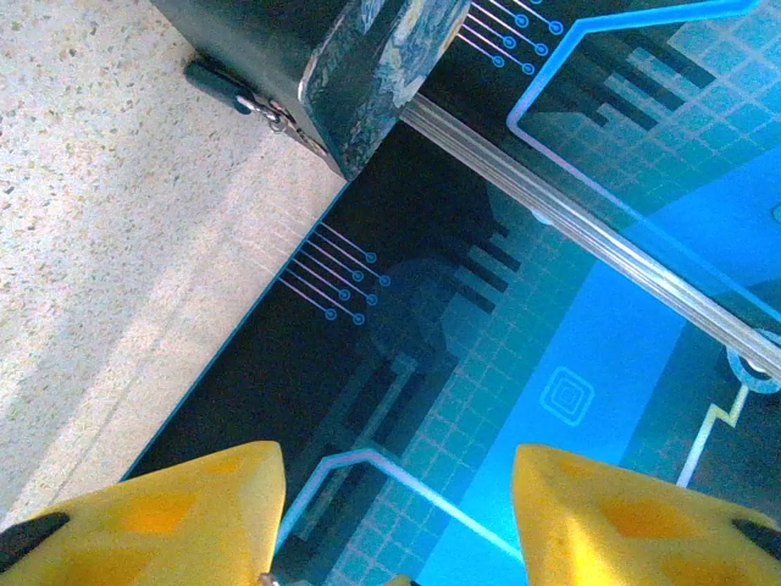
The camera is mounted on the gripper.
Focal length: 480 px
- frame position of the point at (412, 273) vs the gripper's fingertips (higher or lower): higher
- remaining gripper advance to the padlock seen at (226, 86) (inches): 6.3
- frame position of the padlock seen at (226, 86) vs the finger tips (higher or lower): higher
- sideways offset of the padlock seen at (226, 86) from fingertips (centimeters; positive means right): -7.7
